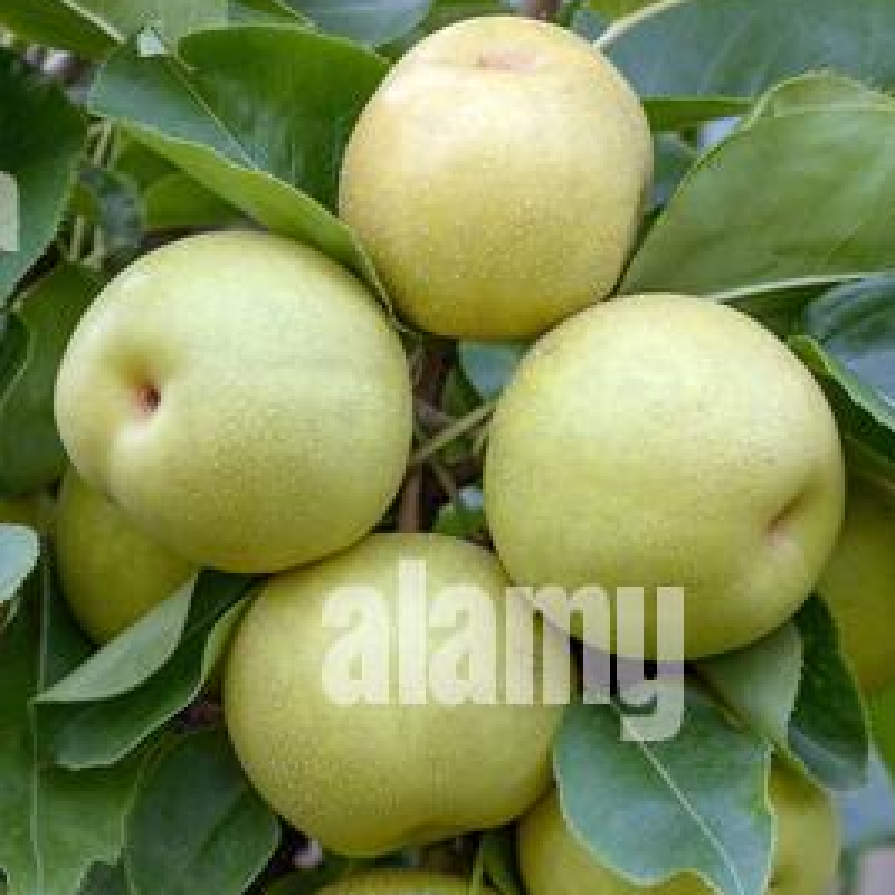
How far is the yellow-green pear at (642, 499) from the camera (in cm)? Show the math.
Edge pixels: (649, 294), (649, 658)
True span ≈ 7.1 cm
Apparent span = 658 − 294 = 364 px
Focal length ≈ 3900 px
Distance from the camera = focal length × true span ÷ apparent span = 3900 × 7.1 ÷ 364 = 76.1 cm
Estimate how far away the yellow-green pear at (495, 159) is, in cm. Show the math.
Edge pixels: (495, 16), (495, 341)
True span ≈ 6.4 cm
Apparent span = 341 − 16 = 325 px
Distance from the camera = focal length × true span ÷ apparent span = 3900 × 6.4 ÷ 325 = 76.8 cm
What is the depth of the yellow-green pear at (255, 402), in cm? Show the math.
Edge pixels: (54, 402), (411, 402)
True span ≈ 7.0 cm
Apparent span = 411 − 54 = 357 px
Distance from the camera = focal length × true span ÷ apparent span = 3900 × 7.0 ÷ 357 = 76.5 cm
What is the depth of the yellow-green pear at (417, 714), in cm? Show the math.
Edge pixels: (221, 695), (569, 695)
True span ≈ 6.9 cm
Apparent span = 569 − 221 = 348 px
Distance from the camera = focal length × true span ÷ apparent span = 3900 × 6.9 ÷ 348 = 77.3 cm
